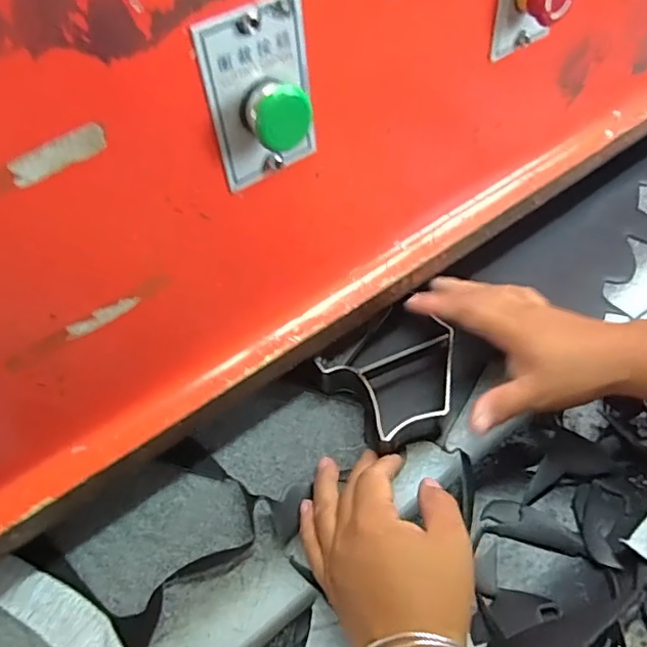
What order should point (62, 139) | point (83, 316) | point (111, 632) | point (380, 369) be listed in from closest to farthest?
point (62, 139) → point (83, 316) → point (111, 632) → point (380, 369)

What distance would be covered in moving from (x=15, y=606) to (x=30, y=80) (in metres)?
0.325

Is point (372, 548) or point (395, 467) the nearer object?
point (372, 548)

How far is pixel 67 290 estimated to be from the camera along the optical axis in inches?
11.83

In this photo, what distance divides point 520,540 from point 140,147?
1.176ft

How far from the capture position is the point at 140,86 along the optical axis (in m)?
0.261

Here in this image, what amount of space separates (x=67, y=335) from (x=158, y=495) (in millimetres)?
159

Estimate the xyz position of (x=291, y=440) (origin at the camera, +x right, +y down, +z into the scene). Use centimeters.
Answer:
(-2.5, 9.0, 43.9)

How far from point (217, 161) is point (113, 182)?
0.058 meters

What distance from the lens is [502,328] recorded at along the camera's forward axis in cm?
41.3

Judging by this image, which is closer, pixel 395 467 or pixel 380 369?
pixel 395 467

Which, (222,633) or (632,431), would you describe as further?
(632,431)

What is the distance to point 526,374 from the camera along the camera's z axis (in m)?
0.393

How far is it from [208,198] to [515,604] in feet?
1.058

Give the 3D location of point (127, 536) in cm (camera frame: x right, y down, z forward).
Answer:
(-13.7, 14.9, 39.9)

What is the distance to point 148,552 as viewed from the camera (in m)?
0.392

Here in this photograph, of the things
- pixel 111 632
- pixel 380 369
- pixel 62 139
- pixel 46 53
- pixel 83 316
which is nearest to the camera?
pixel 46 53

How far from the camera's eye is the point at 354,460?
425 mm

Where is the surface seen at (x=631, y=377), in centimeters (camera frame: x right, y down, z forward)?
(20.3, 3.5, 37.8)

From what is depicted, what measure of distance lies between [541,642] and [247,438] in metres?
0.237

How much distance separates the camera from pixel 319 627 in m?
0.370

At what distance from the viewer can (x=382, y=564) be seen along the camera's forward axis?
1.037 ft

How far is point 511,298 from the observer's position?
1.491 ft
